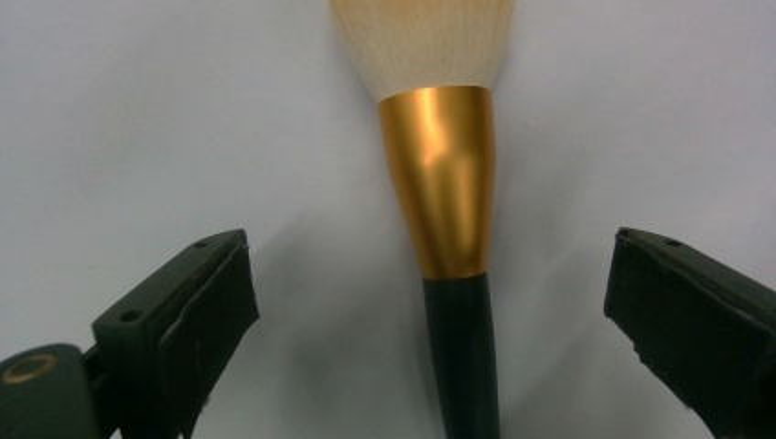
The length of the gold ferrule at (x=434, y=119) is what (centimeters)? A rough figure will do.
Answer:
close to 4 centimeters
